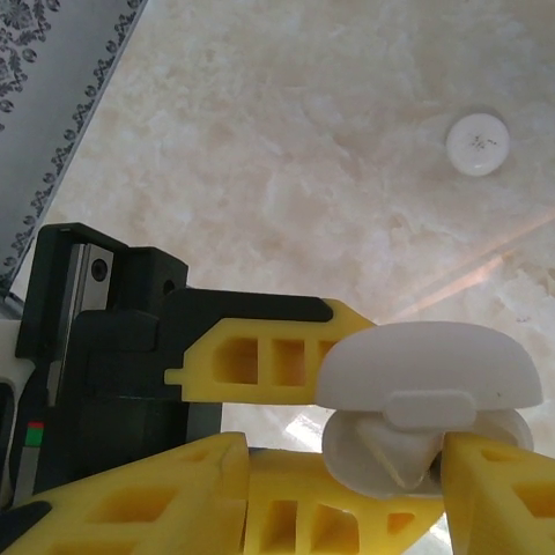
Input: Which side should I shove the white charging case near x=435, y=368 from, right or left, so it slides out of the frame across the closer side edge?
[A] left
[B] right
Output: A
Input: Which way should the white charging case near x=435, y=368 slide to reach the farther side edge of the photo, left or right?
[A] right
[B] left
Output: B
Input: For the quickest grab of the round white disc-like case near x=478, y=143, should the gripper parked at the right or left edge of the picture be used?
[A] right
[B] left
Output: A
